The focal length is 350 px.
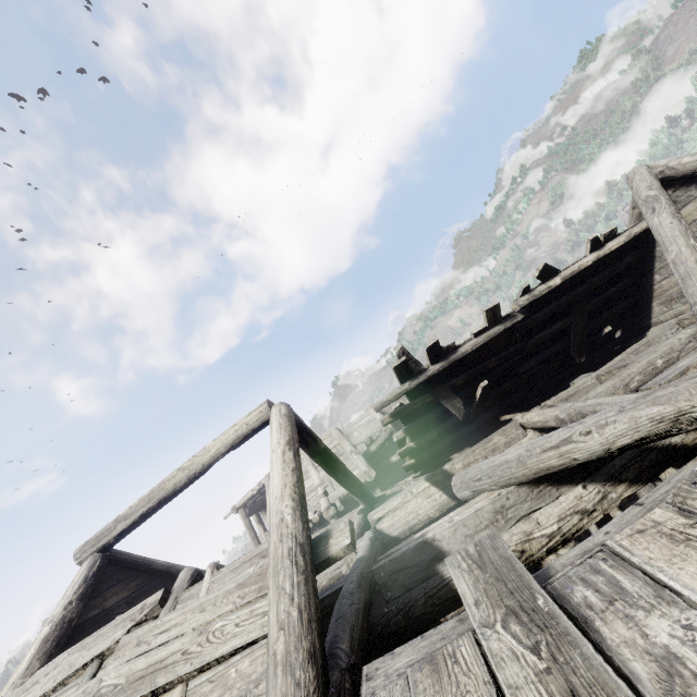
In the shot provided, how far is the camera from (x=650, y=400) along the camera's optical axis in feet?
10.3

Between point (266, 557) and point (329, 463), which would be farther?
point (329, 463)

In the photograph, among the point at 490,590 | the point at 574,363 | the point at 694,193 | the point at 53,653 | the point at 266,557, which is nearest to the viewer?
the point at 490,590

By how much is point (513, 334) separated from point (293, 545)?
715 cm

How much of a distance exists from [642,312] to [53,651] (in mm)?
14347

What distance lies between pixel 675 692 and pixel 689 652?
188mm

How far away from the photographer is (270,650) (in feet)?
8.84

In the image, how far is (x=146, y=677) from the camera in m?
3.29

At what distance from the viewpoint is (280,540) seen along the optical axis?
365cm

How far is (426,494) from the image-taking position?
27.4 ft

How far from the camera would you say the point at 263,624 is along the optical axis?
3.27 meters

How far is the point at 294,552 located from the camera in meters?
3.47

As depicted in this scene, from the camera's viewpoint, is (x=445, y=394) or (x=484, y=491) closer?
(x=484, y=491)

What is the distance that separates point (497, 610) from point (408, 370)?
228 inches

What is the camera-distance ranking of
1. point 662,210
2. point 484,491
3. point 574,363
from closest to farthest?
point 484,491 < point 662,210 < point 574,363

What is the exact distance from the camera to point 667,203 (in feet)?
21.0

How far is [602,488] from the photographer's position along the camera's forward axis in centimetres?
438

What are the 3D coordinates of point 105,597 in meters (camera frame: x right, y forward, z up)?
(-4.65, 6.66, -4.76)

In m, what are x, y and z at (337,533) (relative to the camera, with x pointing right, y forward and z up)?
(-0.13, 3.93, -2.08)

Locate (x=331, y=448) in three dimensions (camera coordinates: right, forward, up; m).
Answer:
(-0.91, 18.81, -5.38)

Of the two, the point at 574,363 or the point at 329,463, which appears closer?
the point at 329,463

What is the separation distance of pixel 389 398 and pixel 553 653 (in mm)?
6146

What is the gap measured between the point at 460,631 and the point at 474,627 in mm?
112
